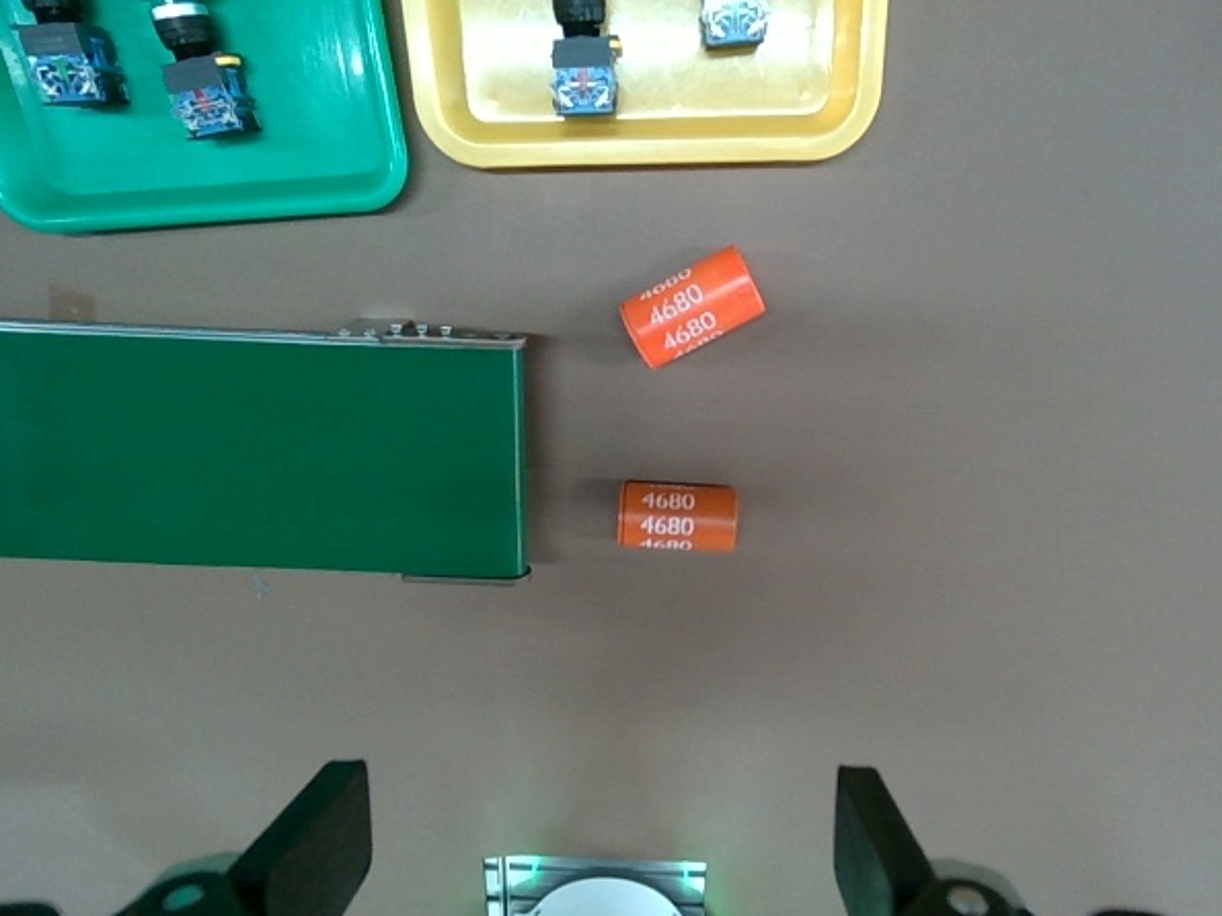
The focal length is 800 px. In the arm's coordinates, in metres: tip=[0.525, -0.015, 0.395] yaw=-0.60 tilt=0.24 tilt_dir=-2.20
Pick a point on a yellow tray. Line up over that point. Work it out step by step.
Yellow tray: at (787, 101)
Going straight down, the gripper lands at: (644, 378)
Offset right in the image ≈ 0.087 m
Offset up in the image ≈ 0.169 m
Image right, in the arm's axes = (cos(yaw), sin(yaw)) = (cos(-0.60), sin(-0.60)) = (0.825, -0.565)
Image up, in the arm's axes = (-sin(yaw), cos(yaw)) = (0.565, 0.825)
Move = offset right * image right + offset up * image up = 0.087 * (0.825, -0.565) + 0.169 * (0.565, 0.825) = (0.167, 0.090) m
New position = tip + move = (0.525, -0.015) + (0.167, 0.090) = (0.692, 0.075) m
Length of the move = sqrt(0.167^2 + 0.090^2) = 0.190 m
Lined up to begin with (within 0.02 m)? 0.190 >= 0.02, so no
